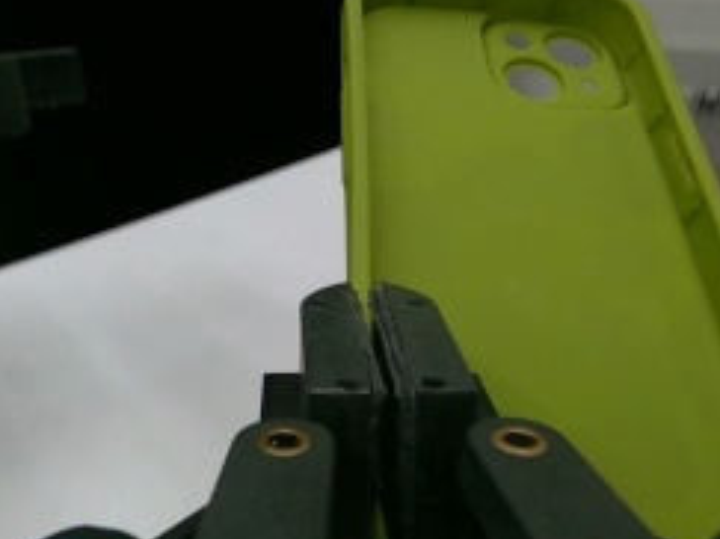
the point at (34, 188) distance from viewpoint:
1046 mm
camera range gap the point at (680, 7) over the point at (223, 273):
961 mm
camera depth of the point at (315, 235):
484 mm
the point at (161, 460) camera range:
286 mm
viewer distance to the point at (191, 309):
403 mm
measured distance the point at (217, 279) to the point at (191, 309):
40 mm
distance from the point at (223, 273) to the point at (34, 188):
768 mm
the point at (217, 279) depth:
437 mm
